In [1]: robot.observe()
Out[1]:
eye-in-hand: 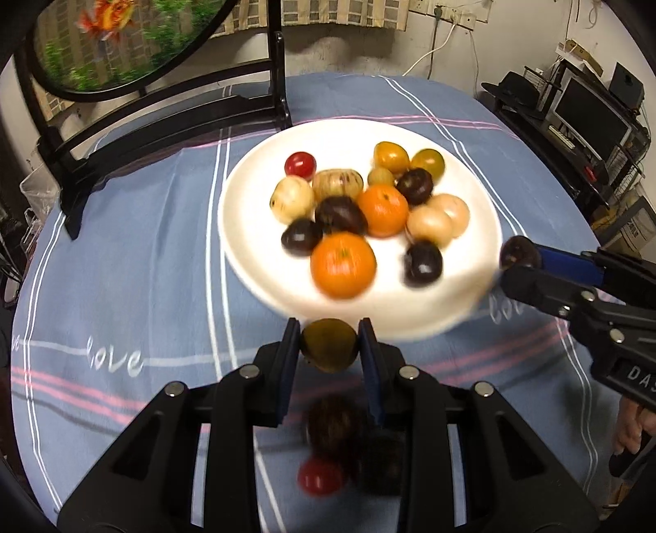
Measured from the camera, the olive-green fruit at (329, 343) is 0.11 metres away.
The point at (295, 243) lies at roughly 0.18 metres from the camera.
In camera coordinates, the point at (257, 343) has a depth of 0.17 metres.
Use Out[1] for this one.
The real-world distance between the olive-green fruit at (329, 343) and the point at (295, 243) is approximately 0.09 metres.
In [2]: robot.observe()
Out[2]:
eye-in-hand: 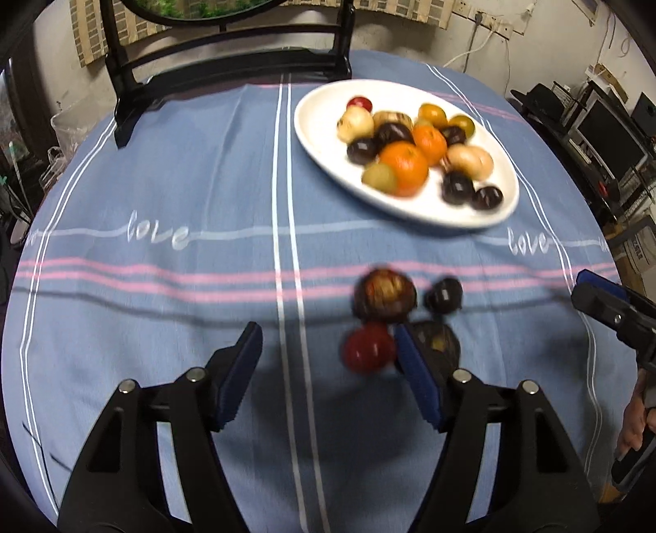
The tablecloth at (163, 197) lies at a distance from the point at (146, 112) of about 0.26 metres.
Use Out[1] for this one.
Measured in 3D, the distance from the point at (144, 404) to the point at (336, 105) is 0.43 metres.
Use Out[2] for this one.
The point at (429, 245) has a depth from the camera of 0.20 metres.
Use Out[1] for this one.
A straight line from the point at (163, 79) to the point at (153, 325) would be 0.94 metres long.
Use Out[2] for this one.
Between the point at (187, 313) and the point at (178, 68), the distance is 0.36 metres.
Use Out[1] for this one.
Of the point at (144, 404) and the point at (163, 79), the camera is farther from the point at (163, 79).
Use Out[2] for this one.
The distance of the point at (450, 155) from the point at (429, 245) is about 0.09 metres.
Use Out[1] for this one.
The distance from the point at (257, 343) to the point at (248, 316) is 0.02 metres.
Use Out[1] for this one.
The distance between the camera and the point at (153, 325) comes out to 0.17 metres.
